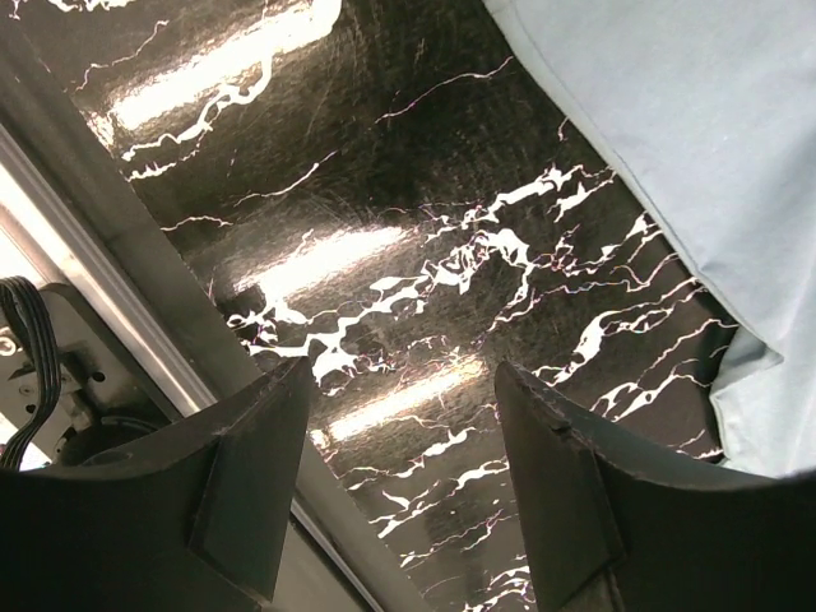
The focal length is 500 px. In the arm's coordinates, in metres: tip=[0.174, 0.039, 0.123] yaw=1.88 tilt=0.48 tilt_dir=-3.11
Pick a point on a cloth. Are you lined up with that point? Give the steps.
Cloth: pixel (689, 154)
Spot straight below the gripper: (373, 259)
Offset right in the picture ~ 0.162 m
Offset up in the picture ~ 0.053 m
Picture right, in the arm's axes = (cos(yaw), sin(yaw)) = (cos(1.88), sin(1.88)) = (-0.304, 0.953)
Picture up, in the arm's axes = (-sin(yaw), cos(yaw)) = (-0.953, -0.304)
Move = offset right * picture right + offset up * picture up = 0.162 * (-0.304, 0.953) + 0.053 * (-0.953, -0.304) = (-0.100, 0.138) m
New position = tip + move = (0.174, 0.039) + (-0.100, 0.138) = (0.074, 0.177) m
Distance to move = sqrt((-0.100)**2 + 0.138**2) = 0.170 m
Lined up (within 0.02 m)? 0.170 >= 0.02, so no
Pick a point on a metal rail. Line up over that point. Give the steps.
Metal rail: pixel (115, 274)
Spot straight below the gripper: (373, 259)
Offset right in the picture ~ -0.128 m
Offset up in the picture ~ -0.004 m
Picture right, in the arm's axes = (cos(yaw), sin(yaw)) = (cos(1.88), sin(1.88)) = (-0.304, 0.953)
Picture up, in the arm's axes = (-sin(yaw), cos(yaw)) = (-0.953, -0.304)
Move = offset right * picture right + offset up * picture up = -0.128 * (-0.304, 0.953) + (-0.004) * (-0.953, -0.304) = (0.043, -0.121) m
New position = tip + move = (0.174, 0.039) + (0.043, -0.121) = (0.217, -0.082) m
Distance to move = sqrt(0.043**2 + (-0.121)**2) = 0.128 m
Lined up to begin with (within 0.02 m)? 0.128 >= 0.02, so no
